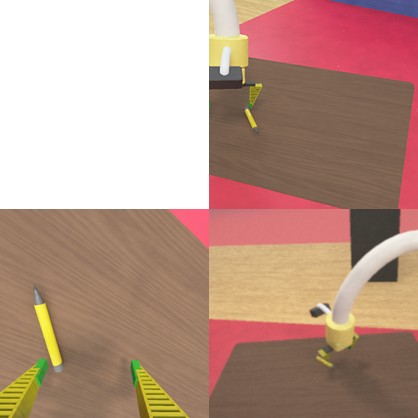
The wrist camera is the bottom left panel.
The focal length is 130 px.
The arm's lateral step to align the jaws with the pen is 39 mm left.
The approach depth from the fingertips to the pen is about 18 mm.
